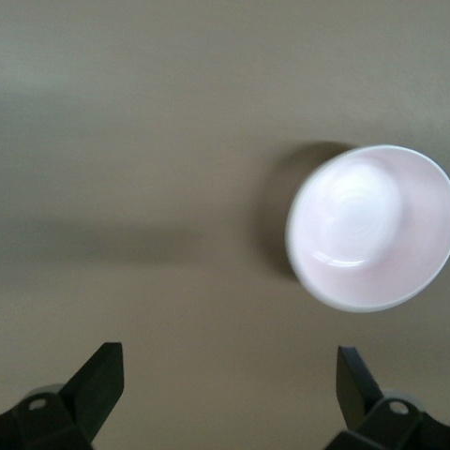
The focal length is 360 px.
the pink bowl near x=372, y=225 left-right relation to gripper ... right
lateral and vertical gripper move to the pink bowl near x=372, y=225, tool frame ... right by 10.3 centimetres / up by 5.4 centimetres
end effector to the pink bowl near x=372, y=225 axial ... 12.4 centimetres
